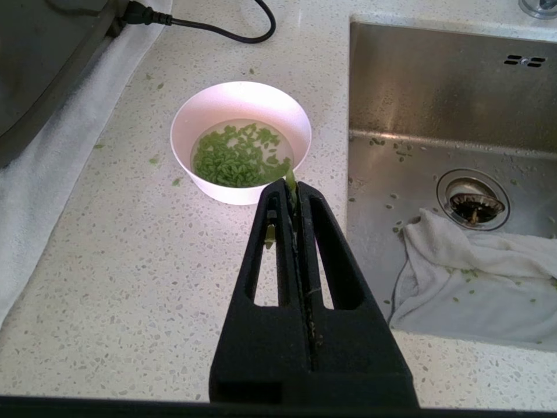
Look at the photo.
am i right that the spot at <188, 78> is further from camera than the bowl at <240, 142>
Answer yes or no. yes
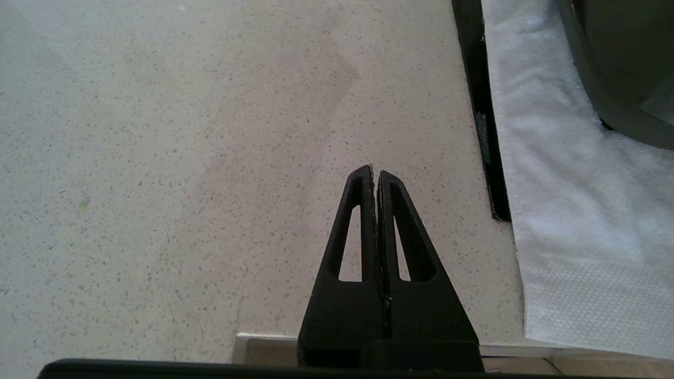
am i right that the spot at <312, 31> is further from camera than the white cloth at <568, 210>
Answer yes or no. yes
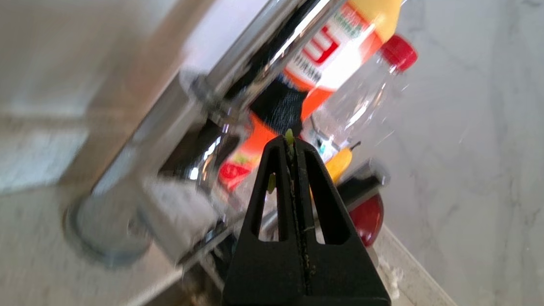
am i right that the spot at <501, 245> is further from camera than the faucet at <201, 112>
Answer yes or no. yes
